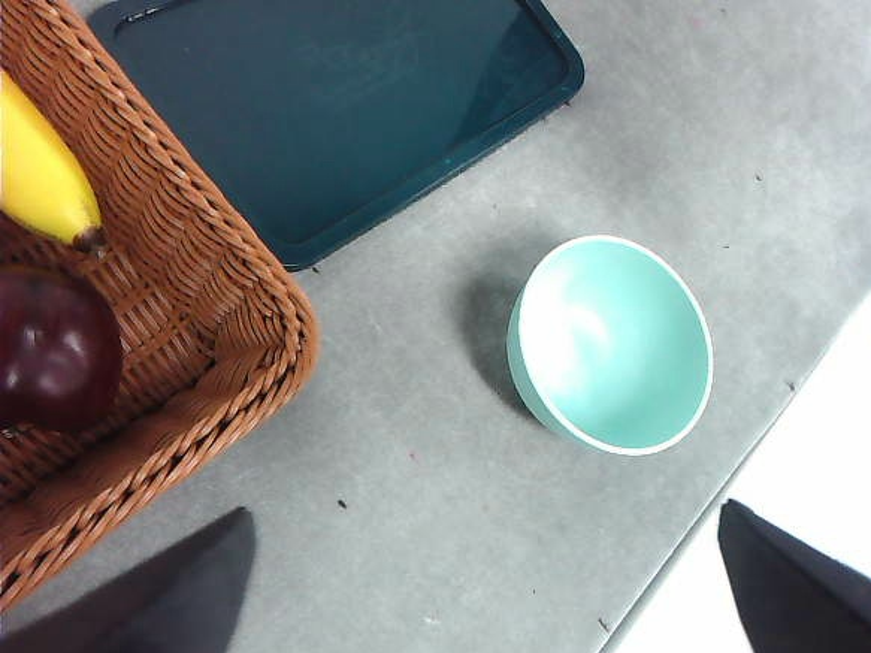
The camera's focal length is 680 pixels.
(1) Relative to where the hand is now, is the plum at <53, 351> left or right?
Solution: Left.
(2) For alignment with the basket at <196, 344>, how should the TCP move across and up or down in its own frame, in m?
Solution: Left: 0.138m; down: 0.034m.
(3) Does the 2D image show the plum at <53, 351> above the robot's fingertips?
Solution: Yes.
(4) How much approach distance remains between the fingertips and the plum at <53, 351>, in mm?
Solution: 123mm.
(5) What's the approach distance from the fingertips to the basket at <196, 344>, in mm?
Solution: 196mm.
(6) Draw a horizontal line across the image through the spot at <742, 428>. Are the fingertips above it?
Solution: No.
